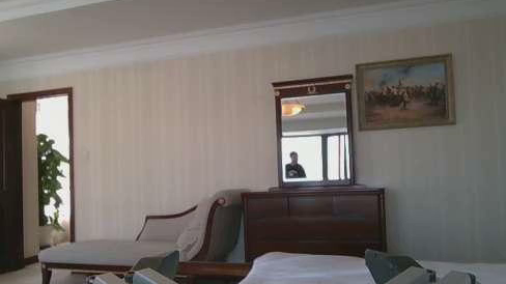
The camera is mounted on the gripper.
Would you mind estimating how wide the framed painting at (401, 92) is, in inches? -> 30.8 inches
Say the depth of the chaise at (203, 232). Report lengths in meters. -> 3.273 meters
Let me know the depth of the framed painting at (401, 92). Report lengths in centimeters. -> 354.3 centimeters
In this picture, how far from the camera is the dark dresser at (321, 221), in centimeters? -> 324.9 centimeters
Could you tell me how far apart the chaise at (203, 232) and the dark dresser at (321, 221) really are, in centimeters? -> 94.6 centimeters
